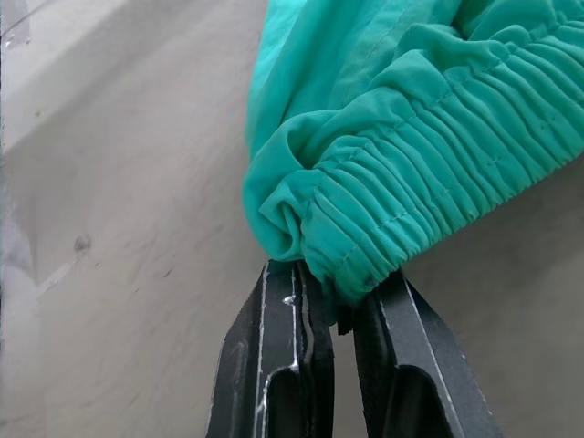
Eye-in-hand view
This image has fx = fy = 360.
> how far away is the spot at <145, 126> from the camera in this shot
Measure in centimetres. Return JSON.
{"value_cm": 18.4}
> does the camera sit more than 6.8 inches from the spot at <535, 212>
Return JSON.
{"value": false}
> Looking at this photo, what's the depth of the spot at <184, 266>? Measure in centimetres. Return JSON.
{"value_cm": 13.5}
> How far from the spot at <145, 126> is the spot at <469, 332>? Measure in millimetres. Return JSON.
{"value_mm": 171}
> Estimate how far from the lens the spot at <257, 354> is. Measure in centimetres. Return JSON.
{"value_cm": 6.0}
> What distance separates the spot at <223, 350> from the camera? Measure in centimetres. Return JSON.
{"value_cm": 6.3}
